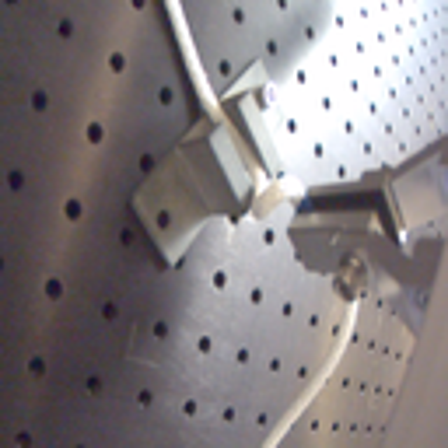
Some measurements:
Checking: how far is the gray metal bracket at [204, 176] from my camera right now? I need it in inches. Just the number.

6

